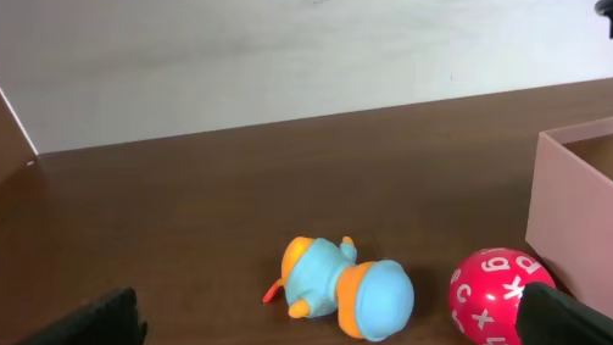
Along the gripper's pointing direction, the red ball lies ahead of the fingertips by 11.4 cm.
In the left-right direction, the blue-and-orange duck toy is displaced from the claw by 0.4 cm left.
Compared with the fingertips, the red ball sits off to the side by 9.5 cm right.
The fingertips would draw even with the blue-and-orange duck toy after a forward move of 14.4 cm.
